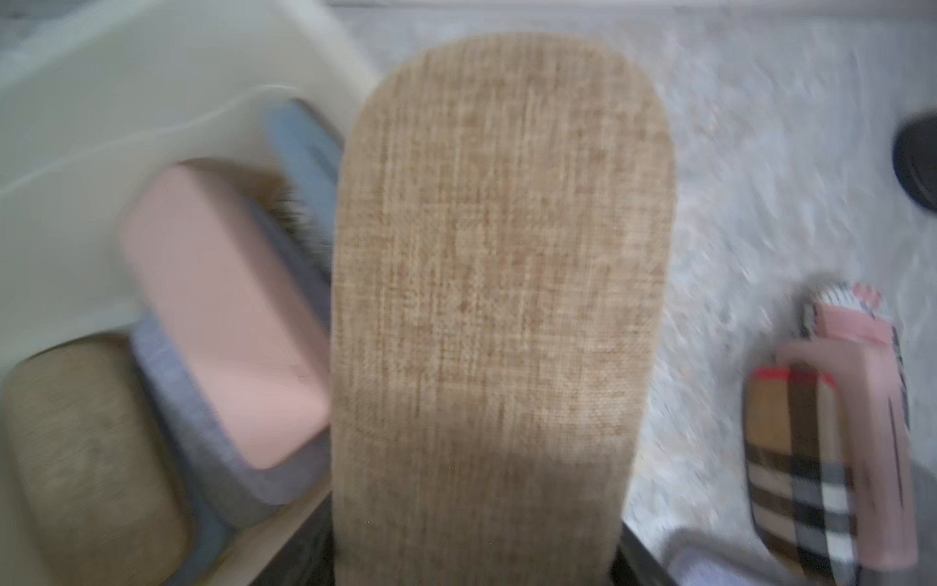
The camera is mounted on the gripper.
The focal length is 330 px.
1. Relative to the storage bin located at (144, 86), is the camera's pointing error a leftward one?
no
2. Starting at the middle of the photo, does the path to the storage bin located at (144, 86) head away from or towards the right border?
away from
